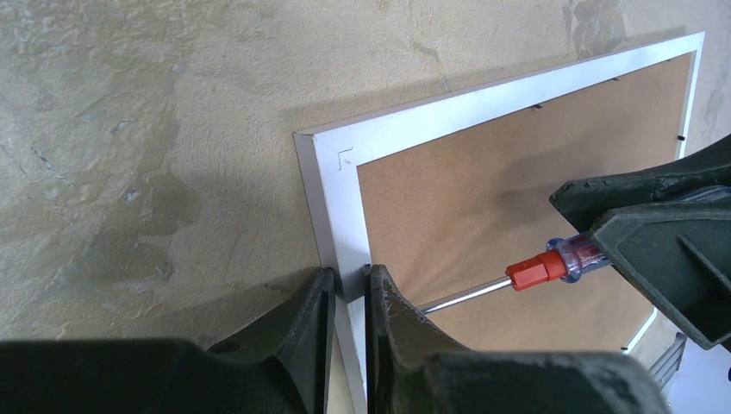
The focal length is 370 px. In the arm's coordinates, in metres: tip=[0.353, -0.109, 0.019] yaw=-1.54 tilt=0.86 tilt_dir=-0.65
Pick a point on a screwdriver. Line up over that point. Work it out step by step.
Screwdriver: at (571, 256)
Where the gripper would land: (351, 273)
Gap right in the image ≈ 0.078 m
Gap up in the image ≈ 0.006 m
Image right, in the arm's axes = (cos(yaw), sin(yaw)) = (cos(-1.54), sin(-1.54)) = (0.031, -1.000)
Image up, in the arm's axes = (-sin(yaw), cos(yaw)) = (1.000, 0.031)
Move = gap right × image right + gap up × image up = 0.078 × (0.031, -1.000) + 0.006 × (1.000, 0.031) = (0.008, -0.078) m
Target = tip + move = (0.353, -0.109) + (0.008, -0.078) = (0.361, -0.187) m
Distance to move = √(0.008² + (-0.078)²) = 0.078 m
Lined up already (within 0.02 m)? 0.078 ≥ 0.02, so no
